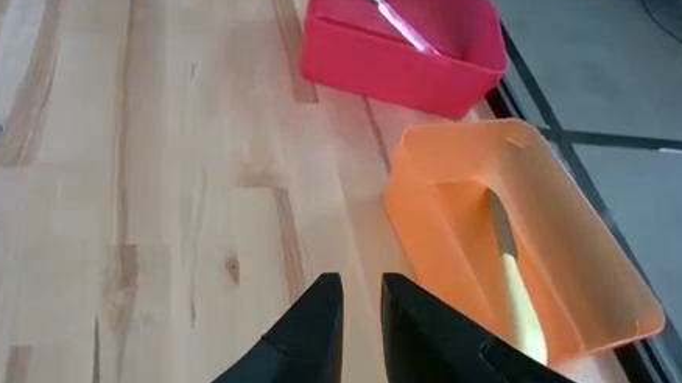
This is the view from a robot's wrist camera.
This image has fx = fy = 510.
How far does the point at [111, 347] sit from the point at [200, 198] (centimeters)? ~12.1cm
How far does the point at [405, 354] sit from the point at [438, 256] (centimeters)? ~25.8cm
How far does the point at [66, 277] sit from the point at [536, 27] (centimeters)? ~259.2cm
